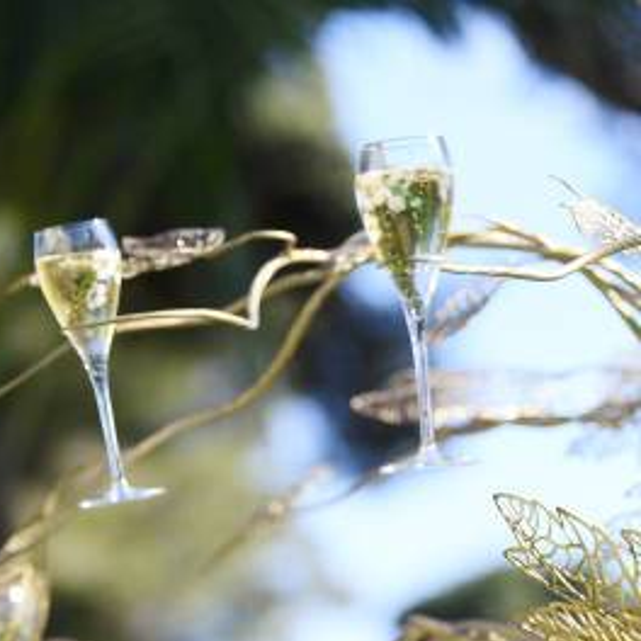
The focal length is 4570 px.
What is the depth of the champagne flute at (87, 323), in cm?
310.4
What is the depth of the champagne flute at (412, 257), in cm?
297.3
